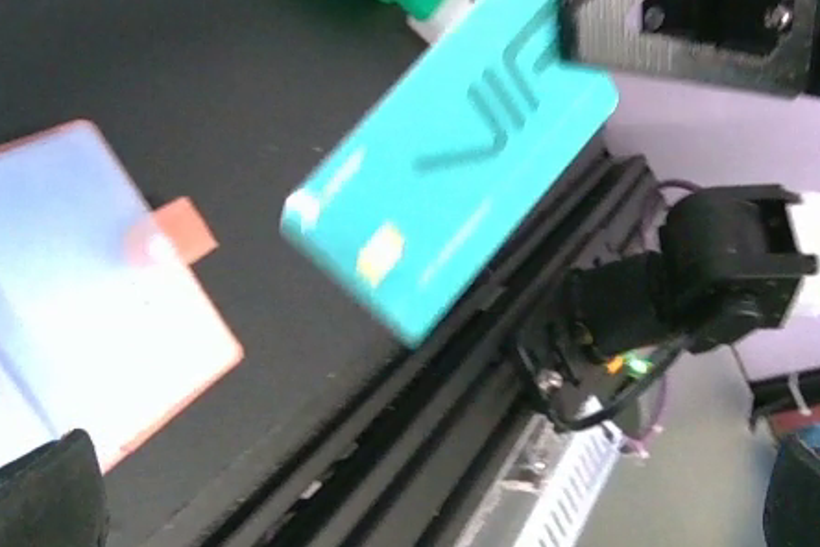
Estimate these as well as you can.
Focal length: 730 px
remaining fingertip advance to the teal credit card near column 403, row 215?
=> 7.8 centimeters
